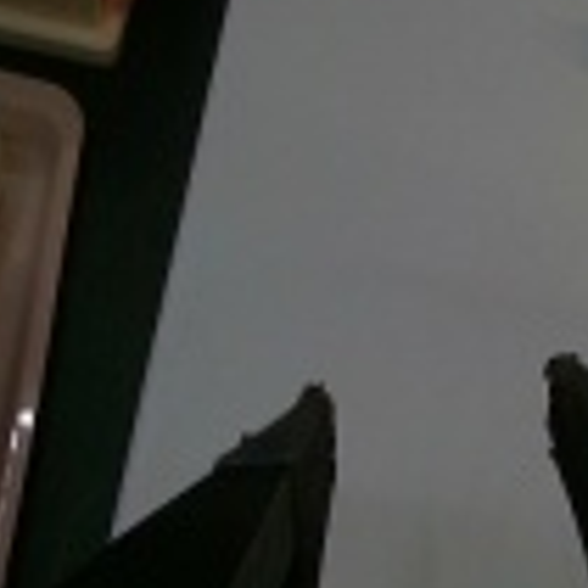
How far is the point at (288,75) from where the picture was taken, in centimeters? That's 38.0 cm.
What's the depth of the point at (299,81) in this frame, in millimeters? Roughly 379 mm from the viewpoint.
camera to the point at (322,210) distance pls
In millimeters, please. Around 351 mm.
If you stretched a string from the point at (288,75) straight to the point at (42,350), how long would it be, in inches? About 5.5 in apart.
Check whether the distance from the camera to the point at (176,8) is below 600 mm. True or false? True
